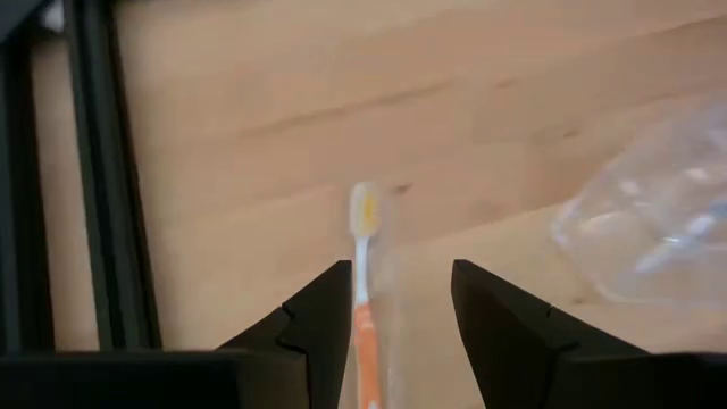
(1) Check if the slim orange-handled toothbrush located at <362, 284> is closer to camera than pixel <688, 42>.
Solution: yep
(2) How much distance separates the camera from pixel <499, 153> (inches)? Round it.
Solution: 8 inches
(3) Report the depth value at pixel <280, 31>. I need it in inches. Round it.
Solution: 9 inches
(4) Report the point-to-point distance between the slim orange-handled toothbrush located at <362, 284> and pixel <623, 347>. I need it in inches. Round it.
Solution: 6 inches
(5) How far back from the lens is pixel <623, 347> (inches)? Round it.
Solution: 2 inches
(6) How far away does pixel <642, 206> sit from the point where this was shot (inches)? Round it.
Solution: 8 inches
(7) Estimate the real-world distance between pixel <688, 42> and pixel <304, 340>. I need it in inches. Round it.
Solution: 12 inches
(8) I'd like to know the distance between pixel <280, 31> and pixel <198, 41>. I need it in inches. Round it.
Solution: 2 inches
